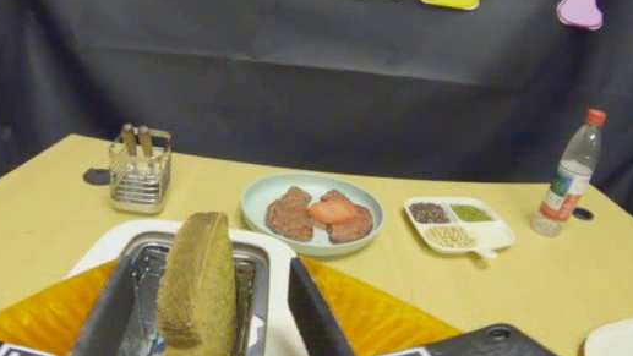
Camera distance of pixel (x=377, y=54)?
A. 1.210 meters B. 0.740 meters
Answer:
B
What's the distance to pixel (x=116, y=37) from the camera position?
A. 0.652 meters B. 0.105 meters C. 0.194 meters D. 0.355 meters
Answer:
A
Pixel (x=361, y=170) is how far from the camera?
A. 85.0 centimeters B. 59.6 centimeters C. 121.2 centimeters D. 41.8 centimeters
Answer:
A
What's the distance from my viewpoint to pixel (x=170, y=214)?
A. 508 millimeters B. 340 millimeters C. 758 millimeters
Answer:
A
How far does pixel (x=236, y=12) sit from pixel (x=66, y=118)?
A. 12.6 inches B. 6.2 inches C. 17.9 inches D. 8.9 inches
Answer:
C
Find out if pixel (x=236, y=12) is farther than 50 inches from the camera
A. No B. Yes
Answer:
A
